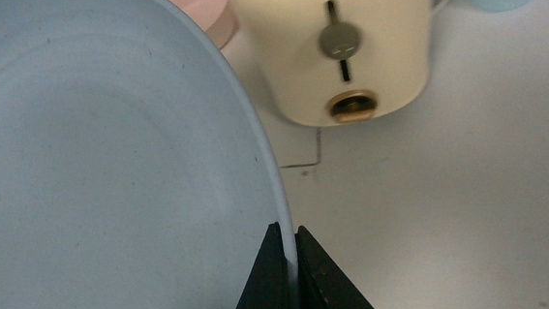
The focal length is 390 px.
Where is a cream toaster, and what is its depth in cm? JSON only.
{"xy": [341, 16], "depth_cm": 22.1}
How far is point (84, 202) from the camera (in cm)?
14.3
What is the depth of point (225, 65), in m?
0.102
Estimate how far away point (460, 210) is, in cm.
27.5
